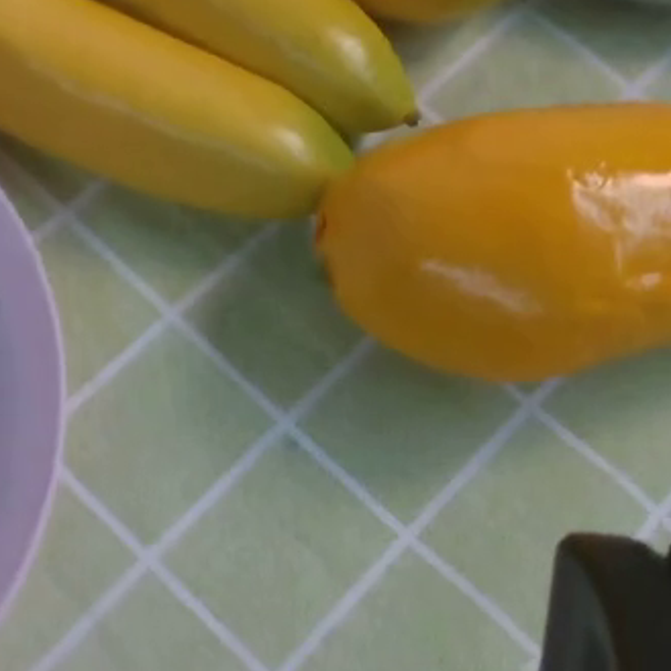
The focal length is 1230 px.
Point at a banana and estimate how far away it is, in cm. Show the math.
Position in the image: (82, 82)
Edge pixels: (4, 132), (90, 0)
Span in pixels = √((90 - 4)² + (132 - 0)²) = 158 px
Real span ≈ 4.0 cm
Distance = focal length · real span / span in pixels = 1230 · 4.0 / 158 = 31.1 cm
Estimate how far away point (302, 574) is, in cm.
29.6
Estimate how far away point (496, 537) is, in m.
0.303
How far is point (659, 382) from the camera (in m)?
0.323
